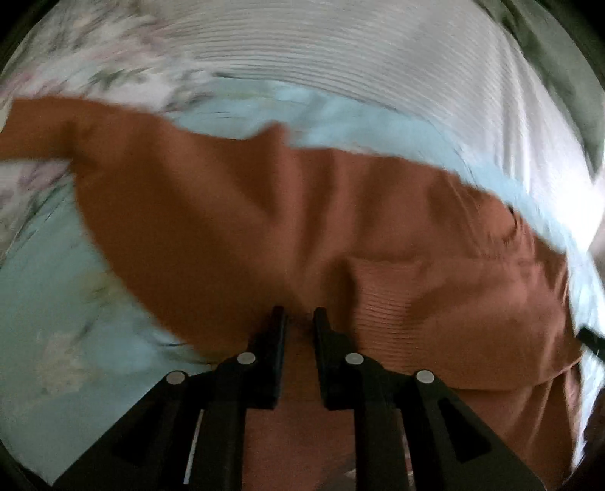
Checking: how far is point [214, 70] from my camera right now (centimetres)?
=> 27.3 centimetres
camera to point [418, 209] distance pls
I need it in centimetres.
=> 18.6 centimetres
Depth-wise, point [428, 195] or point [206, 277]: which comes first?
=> Point [206, 277]
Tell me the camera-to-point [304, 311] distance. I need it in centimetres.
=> 12.5 centimetres
